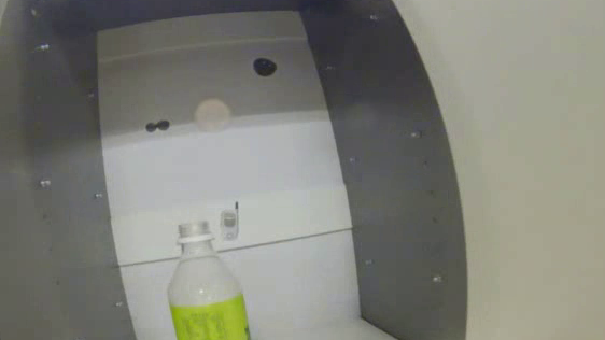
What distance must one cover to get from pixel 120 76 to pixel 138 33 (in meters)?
0.112

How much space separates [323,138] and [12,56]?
47.6 centimetres

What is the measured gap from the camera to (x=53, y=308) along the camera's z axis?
0.683 ft

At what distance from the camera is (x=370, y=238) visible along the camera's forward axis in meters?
0.507

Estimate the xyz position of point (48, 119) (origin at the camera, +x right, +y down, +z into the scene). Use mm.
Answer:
(-255, -71, 284)

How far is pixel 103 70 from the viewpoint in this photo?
1.682 ft

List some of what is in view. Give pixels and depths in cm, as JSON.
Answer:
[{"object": "cabinet", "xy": [43, 185], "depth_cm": 24.9}]

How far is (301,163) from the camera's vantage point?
22.33 inches

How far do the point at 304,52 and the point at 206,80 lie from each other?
19.6 centimetres

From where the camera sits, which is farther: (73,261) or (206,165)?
(206,165)

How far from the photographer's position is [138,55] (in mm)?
536

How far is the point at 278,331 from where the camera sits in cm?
49.7

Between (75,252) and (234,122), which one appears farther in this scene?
(234,122)

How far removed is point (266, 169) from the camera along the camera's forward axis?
21.56 inches

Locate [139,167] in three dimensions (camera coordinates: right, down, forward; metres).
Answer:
(-0.251, -0.010, 0.492)

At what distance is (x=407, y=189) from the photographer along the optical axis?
1.320ft

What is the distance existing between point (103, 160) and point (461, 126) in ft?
1.618

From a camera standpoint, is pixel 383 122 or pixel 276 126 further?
pixel 276 126
